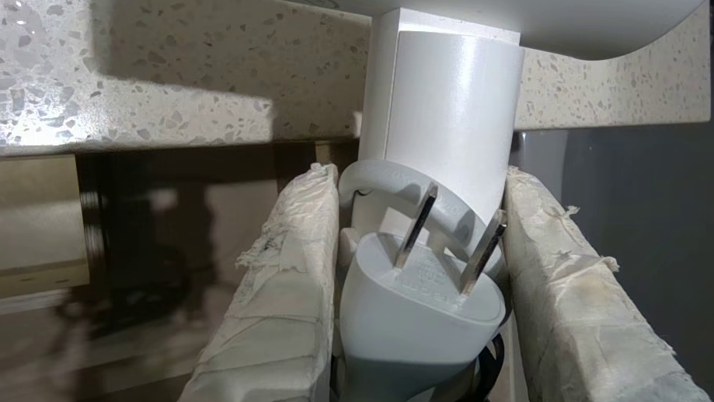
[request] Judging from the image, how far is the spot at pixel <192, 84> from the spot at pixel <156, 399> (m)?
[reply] Measured point to point, the spot at pixel <192, 84> and the spot at pixel <156, 399> are 0.612 m apart.
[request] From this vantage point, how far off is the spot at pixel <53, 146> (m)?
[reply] Seen from the camera, the spot at pixel <53, 146> lies at a depth of 0.158 m.
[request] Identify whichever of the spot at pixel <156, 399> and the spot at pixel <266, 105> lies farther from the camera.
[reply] Between the spot at pixel <156, 399> and the spot at pixel <266, 105>, the greater distance from the camera belongs to the spot at pixel <156, 399>.
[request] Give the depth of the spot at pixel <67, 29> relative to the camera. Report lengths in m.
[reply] The estimated depth of the spot at pixel <67, 29> from the camera is 0.157 m.
